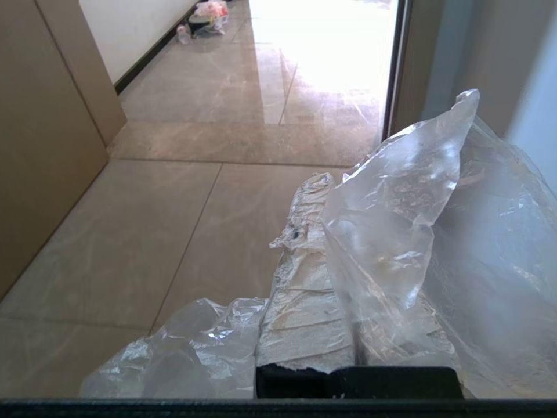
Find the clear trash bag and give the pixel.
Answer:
(441, 244)

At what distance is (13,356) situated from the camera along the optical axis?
2.764 ft

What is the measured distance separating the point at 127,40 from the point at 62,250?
3.806 feet

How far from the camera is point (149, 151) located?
4.485 ft

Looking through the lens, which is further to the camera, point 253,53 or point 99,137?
point 253,53

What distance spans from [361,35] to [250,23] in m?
0.699

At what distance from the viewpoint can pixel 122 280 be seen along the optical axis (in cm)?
96.4

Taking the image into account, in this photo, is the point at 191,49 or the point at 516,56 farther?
the point at 191,49

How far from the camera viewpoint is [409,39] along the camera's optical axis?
0.913 metres

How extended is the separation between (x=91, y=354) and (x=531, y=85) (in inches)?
38.66

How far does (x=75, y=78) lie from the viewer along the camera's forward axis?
1.183 metres

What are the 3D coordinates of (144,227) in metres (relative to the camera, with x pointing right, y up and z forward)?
(-0.379, -0.052, 1.097)

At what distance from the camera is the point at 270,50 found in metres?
1.977

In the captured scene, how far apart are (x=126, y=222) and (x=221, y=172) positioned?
12.93 inches

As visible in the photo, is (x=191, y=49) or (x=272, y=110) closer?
(x=272, y=110)

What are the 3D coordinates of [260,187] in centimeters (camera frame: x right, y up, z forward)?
(-5.4, 6.5, 118.2)

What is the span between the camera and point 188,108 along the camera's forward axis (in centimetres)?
157.5

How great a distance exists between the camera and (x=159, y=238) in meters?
1.061
